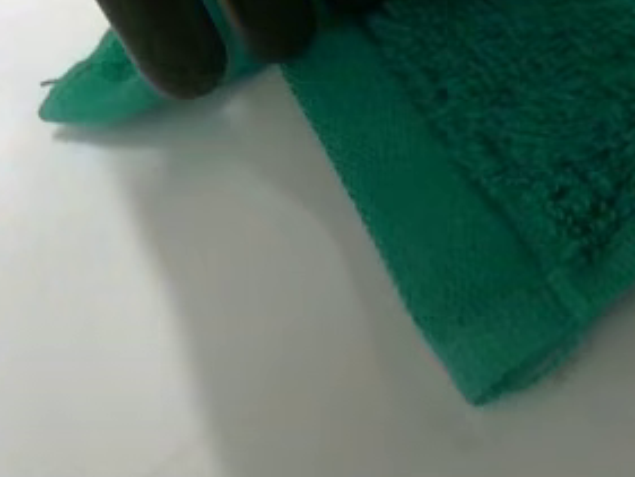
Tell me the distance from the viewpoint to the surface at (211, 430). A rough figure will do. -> 128 millimetres.
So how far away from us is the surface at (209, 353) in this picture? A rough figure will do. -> 138 millimetres.
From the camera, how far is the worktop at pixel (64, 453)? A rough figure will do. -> 140 millimetres.
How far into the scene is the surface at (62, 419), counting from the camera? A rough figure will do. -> 145 millimetres.
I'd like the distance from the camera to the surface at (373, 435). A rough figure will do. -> 116 millimetres.
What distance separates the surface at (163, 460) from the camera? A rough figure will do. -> 129 millimetres.
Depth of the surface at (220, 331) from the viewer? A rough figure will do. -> 139 millimetres.
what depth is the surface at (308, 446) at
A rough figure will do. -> 119 millimetres.
